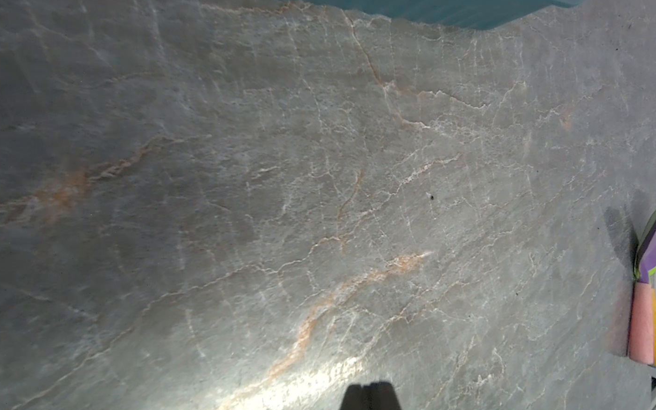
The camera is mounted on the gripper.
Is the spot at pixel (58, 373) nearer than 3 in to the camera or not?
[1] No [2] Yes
[1]
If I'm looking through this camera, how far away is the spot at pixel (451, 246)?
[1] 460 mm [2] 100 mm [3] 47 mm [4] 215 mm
[4]
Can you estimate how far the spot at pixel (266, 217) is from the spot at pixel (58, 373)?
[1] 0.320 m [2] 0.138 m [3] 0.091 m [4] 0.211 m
[3]
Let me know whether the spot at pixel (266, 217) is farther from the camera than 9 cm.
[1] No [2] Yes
[2]
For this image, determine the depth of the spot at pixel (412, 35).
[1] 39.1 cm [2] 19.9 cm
[2]
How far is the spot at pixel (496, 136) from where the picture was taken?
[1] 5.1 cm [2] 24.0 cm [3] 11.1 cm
[2]
